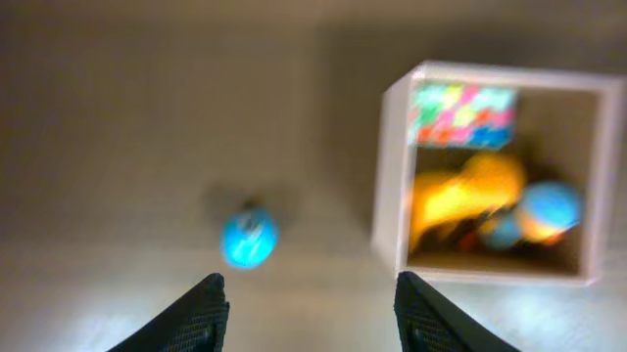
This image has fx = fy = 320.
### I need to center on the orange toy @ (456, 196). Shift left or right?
right

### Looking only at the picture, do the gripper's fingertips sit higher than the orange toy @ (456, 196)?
no

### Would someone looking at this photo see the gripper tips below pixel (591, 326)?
no

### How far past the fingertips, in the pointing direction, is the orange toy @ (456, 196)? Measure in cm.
21.0

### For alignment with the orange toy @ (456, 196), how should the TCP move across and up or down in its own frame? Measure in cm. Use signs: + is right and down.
[14.4, 8.7]

